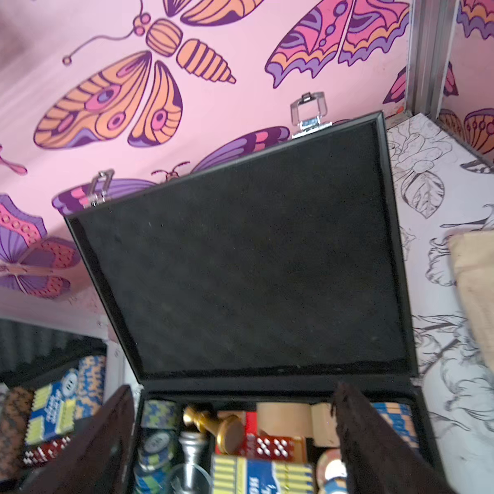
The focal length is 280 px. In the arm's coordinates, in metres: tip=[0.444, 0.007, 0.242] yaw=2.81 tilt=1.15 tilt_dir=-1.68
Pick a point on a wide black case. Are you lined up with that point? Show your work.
Wide black case: at (220, 354)
Where the gripper would land if lowered straight down: (335, 437)
Error right in the image ≈ -0.104 m
Error up in the image ≈ 0.072 m
Image right, in the arm's axes = (cos(yaw), sin(yaw)) = (cos(2.81), sin(2.81)) = (-0.946, 0.326)
Image up, in the arm's axes = (-sin(yaw), cos(yaw)) = (-0.326, -0.946)
Move = error right × image right + error up × image up = -0.104 × (-0.946, 0.326) + 0.072 × (-0.326, -0.946) = (0.075, -0.102) m
Goal = tip + move = (0.444, 0.007) + (0.075, -0.102) = (0.519, -0.095) m
Distance to move = √(0.075² + (-0.102)²) = 0.127 m
Lined up (within 0.02 m)? 0.127 ≥ 0.02, so no
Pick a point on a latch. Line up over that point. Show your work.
Latch: at (311, 126)
Where the gripper would land if lowered straight down: (335, 437)
Error right in the image ≈ 0.045 m, after correcting for the viewing angle (in raw pixels, the point is left of the landing spot)
Error up in the image ≈ 0.166 m
Image right, in the arm's axes = (cos(yaw), sin(yaw)) = (cos(2.81), sin(2.81)) = (-0.946, 0.326)
Image up, in the arm's axes = (-sin(yaw), cos(yaw)) = (-0.326, -0.946)
Move = error right × image right + error up × image up = 0.045 × (-0.946, 0.326) + 0.166 × (-0.326, -0.946) = (-0.097, -0.142) m
Goal = tip + move = (0.444, 0.007) + (-0.097, -0.142) = (0.347, -0.135) m
Distance to move = √((-0.097)² + (-0.142)²) = 0.172 m
Already lined up (within 0.02 m)? 0.172 ≥ 0.02, so no
